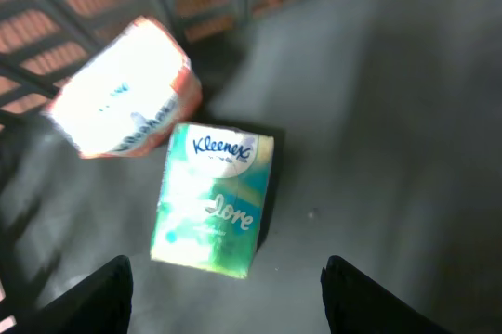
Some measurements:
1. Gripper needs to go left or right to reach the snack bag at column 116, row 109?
left
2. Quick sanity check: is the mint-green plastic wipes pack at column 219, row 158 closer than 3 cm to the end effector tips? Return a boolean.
False
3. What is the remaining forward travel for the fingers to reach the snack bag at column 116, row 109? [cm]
3.8
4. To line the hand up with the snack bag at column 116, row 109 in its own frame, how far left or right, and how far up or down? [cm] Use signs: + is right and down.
-3.9, -4.2
